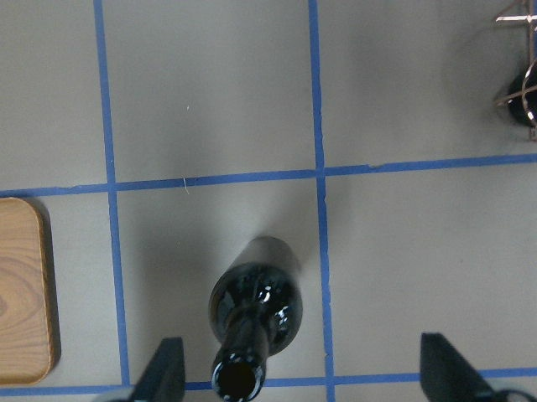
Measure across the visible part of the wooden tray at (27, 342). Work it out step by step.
Physical span: about 21.9 cm
Opposite edges: (27, 203), (27, 383)
Span in pixels = 383 - 203 = 180 px
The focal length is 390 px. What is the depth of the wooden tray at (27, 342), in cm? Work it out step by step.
Distance from the camera = focal length * physical span / span in pixels = 390 * 21.9 / 180 = 47.5 cm
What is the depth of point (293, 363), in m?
0.453
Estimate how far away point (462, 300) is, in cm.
44.1
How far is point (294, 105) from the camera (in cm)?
44.0
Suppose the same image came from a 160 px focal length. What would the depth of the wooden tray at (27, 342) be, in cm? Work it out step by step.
Distance from the camera = focal length * physical span / span in pixels = 160 * 21.9 / 180 = 19.5 cm
